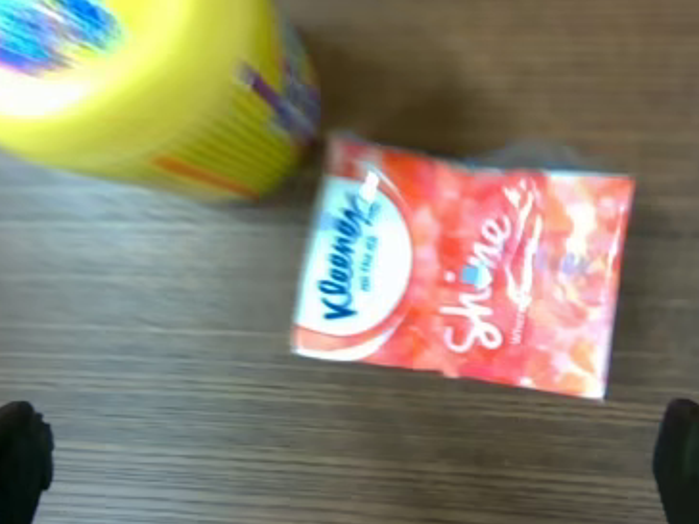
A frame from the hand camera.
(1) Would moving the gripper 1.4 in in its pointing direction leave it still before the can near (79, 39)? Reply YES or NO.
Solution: NO
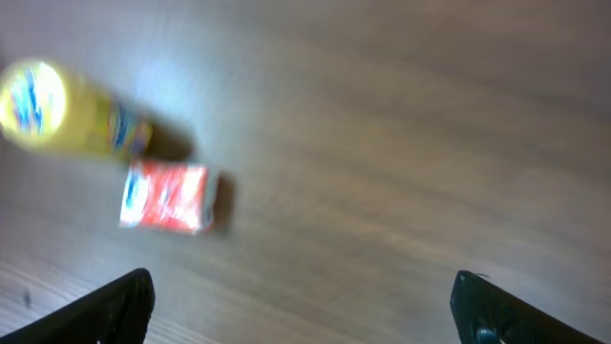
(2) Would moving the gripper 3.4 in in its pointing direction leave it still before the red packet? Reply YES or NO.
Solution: YES
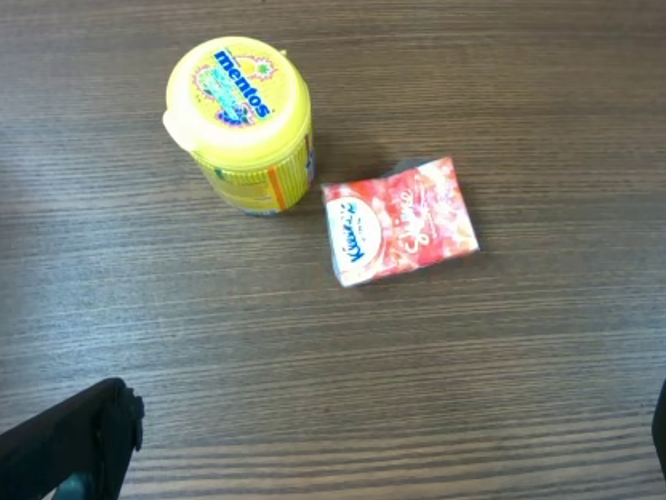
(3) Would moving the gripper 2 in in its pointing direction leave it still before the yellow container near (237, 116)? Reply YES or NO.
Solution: YES
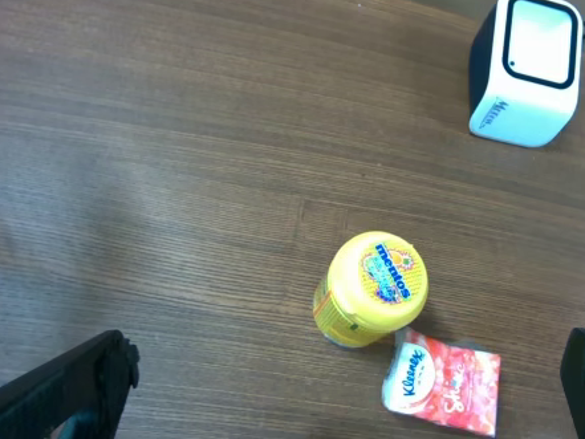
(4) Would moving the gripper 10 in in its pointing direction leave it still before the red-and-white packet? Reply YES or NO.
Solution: NO
